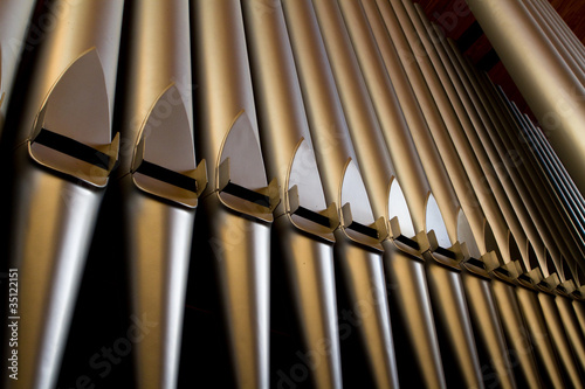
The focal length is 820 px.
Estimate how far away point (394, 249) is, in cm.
170.7
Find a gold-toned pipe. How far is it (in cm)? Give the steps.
Position in the image: (493, 150)
Endpoints: (418, 7), (556, 264)
Apparent span = √((556 - 418)² + (264 - 7)²) = 292 px
Real span ≈ 88.2 cm
Distance from the camera = focal length · real span / apparent span = 820 · 88.2 / 292 = 247.7 cm
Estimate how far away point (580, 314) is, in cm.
204.7
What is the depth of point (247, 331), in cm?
139.1
